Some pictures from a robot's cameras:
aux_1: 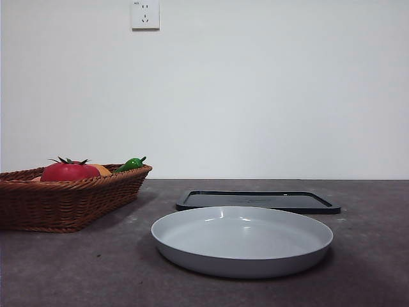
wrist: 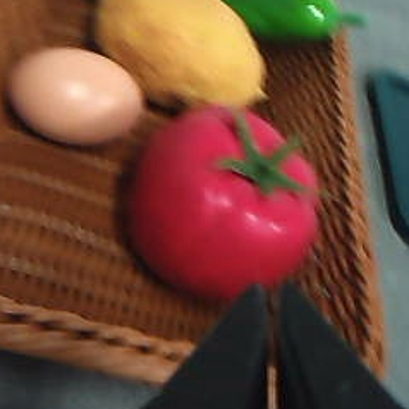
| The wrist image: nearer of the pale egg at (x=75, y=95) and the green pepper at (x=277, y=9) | pale egg |
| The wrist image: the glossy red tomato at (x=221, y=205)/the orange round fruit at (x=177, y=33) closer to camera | glossy red tomato |
